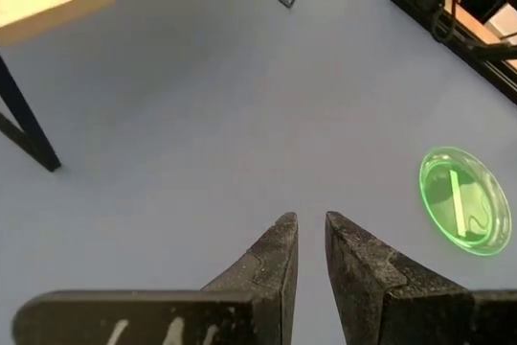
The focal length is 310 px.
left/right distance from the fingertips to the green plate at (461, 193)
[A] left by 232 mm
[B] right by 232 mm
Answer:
[B] right by 232 mm
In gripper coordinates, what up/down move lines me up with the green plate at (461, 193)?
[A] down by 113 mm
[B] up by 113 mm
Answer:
[A] down by 113 mm
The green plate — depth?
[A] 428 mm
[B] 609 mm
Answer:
[A] 428 mm
